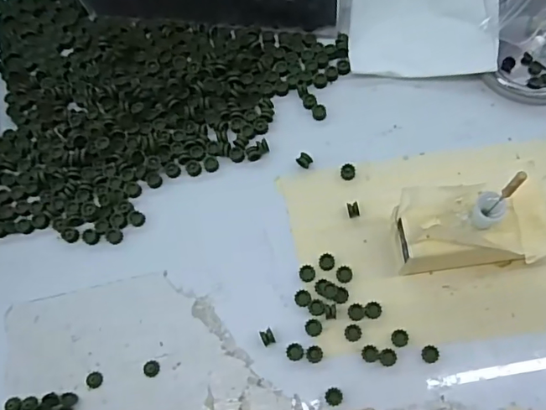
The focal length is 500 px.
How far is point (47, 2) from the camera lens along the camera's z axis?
0.36 meters

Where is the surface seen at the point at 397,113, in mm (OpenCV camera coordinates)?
(77, -56, 303)

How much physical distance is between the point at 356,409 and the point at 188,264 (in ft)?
0.39

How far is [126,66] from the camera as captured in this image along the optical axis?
33.1 centimetres

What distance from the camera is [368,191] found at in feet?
0.93

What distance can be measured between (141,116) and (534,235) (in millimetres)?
233

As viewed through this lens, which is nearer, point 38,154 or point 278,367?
point 278,367

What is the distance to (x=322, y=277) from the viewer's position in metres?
0.27

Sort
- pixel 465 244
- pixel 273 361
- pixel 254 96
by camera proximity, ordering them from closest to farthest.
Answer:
1. pixel 465 244
2. pixel 273 361
3. pixel 254 96

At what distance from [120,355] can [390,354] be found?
14.2 centimetres

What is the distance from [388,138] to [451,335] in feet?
0.40

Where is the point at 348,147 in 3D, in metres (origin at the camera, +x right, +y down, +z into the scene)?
(0.046, -0.034, 0.298)

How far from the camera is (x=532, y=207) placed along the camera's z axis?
0.23m

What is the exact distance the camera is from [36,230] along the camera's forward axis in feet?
0.98

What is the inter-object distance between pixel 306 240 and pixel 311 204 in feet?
0.07

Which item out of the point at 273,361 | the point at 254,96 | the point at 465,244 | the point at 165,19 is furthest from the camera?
the point at 165,19

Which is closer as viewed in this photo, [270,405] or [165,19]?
[270,405]

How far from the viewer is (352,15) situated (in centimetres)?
32.1

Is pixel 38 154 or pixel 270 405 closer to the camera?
pixel 270 405

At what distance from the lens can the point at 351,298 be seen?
0.26 meters

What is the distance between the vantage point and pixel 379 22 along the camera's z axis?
318mm

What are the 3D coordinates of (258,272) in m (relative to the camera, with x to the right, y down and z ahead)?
(-0.007, 0.038, 0.274)

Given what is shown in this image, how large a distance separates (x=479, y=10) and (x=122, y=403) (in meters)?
0.30
